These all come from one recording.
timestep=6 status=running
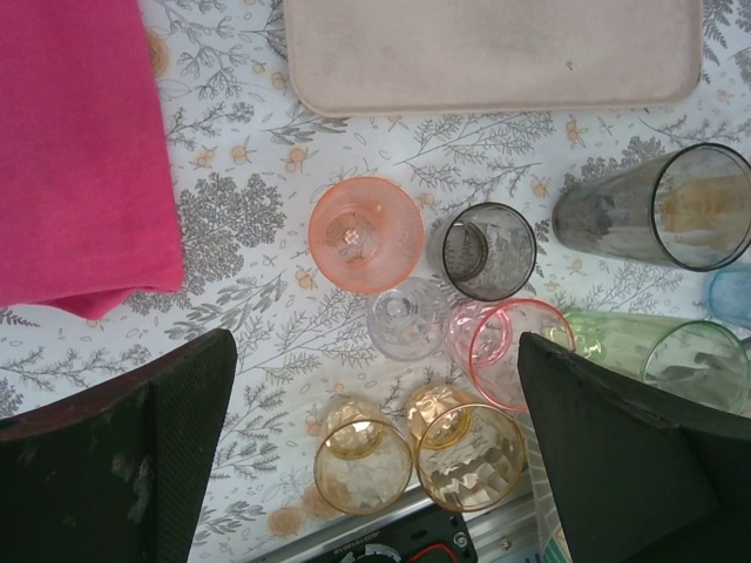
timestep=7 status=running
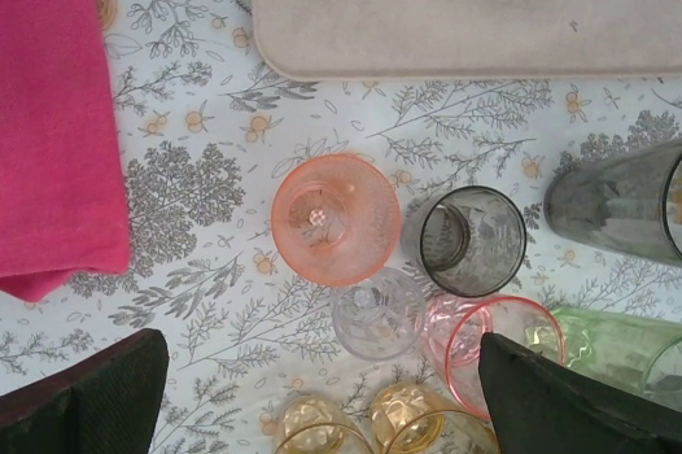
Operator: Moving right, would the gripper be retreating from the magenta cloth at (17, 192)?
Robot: Yes.
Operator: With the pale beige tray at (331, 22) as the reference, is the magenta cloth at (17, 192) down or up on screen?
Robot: Down.
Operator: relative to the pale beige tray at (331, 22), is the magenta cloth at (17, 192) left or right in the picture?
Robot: Left.
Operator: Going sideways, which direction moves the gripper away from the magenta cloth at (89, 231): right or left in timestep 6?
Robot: Right.
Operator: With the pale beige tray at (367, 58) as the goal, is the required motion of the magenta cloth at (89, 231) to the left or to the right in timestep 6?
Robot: Right.
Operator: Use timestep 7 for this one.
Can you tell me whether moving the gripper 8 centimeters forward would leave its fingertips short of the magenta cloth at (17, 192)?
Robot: Yes.
